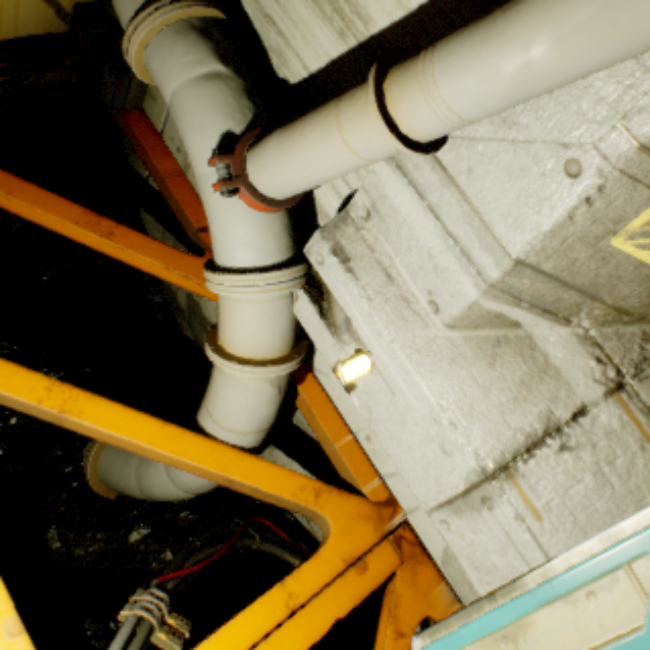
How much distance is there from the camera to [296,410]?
5322mm

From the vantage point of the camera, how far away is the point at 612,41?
5.99 ft

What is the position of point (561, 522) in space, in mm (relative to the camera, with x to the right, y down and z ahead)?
(1148, 937, 3111)

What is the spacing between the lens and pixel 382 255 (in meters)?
3.44

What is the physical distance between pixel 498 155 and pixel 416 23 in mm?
931

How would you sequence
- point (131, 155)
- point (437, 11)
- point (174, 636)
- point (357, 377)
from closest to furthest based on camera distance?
1. point (437, 11)
2. point (357, 377)
3. point (174, 636)
4. point (131, 155)

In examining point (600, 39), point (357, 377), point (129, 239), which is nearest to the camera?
point (600, 39)

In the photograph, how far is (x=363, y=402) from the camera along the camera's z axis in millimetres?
3818

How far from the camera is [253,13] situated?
3994 millimetres

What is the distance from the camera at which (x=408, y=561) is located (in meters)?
4.51

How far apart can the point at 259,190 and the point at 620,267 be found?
193 centimetres

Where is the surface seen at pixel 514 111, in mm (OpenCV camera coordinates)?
(777, -875, 2501)

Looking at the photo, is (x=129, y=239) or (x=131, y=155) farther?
(x=131, y=155)

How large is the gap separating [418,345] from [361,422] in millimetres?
1447

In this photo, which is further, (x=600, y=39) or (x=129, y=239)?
(x=129, y=239)

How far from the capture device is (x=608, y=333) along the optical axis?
119 inches

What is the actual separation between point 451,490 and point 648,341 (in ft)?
4.21

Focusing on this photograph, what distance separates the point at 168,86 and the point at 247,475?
242 cm

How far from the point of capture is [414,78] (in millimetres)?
2458

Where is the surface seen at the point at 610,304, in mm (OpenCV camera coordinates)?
(1335, -97, 2886)

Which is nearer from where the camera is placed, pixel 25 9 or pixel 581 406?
pixel 581 406

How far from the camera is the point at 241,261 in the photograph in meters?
3.81

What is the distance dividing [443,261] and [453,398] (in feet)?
2.32
